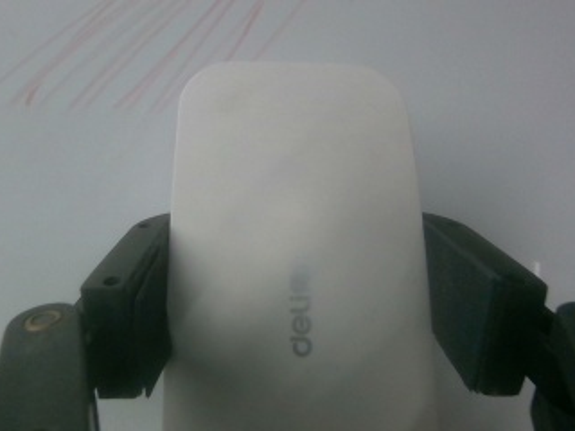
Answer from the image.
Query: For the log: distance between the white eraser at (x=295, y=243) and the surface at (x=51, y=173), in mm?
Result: ~83mm.
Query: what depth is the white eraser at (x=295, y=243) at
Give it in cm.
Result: ~9.0cm.
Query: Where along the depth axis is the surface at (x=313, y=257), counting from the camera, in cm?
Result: ~9.0cm.
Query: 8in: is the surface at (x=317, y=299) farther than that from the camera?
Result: No.
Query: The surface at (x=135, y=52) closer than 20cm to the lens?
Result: Yes.
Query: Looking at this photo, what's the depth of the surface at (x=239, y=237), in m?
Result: ~0.089m.
